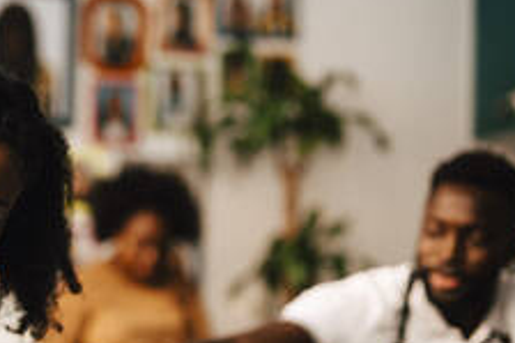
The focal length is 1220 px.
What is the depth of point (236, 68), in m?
4.957
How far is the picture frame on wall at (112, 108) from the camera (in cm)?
483.6
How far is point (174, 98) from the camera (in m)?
4.914
